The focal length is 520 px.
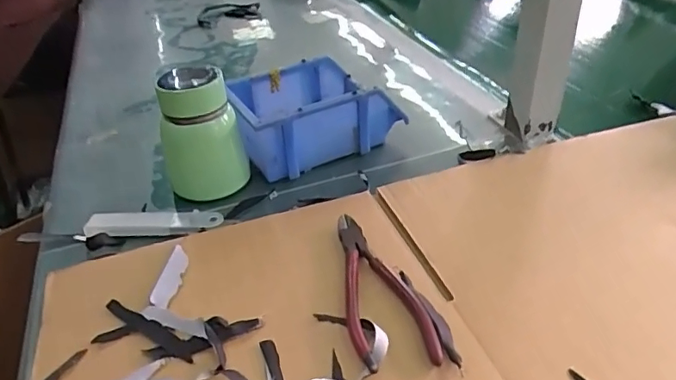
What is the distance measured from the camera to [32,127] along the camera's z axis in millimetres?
1312

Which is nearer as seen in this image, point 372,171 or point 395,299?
point 395,299

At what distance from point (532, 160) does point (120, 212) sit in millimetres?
411

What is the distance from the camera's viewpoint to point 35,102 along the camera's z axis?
1240 mm

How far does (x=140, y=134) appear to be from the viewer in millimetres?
668

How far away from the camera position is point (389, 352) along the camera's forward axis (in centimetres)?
35.3

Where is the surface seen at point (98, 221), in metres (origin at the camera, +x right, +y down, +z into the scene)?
(-0.226, 0.029, 0.492)

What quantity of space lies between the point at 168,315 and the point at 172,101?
0.200 meters

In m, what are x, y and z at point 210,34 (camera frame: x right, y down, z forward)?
(-0.228, -0.278, 0.933)

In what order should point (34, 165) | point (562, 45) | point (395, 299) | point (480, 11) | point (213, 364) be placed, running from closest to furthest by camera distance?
point (213, 364) → point (395, 299) → point (562, 45) → point (480, 11) → point (34, 165)

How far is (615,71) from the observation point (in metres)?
1.764

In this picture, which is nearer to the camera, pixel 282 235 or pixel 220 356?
pixel 220 356

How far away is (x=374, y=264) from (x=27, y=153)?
1.398 metres

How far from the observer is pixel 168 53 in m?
0.948

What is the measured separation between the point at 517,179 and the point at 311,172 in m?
0.211

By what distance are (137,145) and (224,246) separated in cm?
24.7

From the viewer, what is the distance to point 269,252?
48.0 cm

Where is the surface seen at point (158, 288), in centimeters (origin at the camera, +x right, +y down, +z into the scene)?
(-13.7, 7.5, 39.7)

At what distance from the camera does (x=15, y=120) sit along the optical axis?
1301 millimetres

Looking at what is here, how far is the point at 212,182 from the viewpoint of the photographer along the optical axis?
53.5cm

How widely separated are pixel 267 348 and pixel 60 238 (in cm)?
25.3

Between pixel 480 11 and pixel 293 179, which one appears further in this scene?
pixel 480 11

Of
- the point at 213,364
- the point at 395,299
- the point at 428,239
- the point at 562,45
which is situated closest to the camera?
the point at 213,364
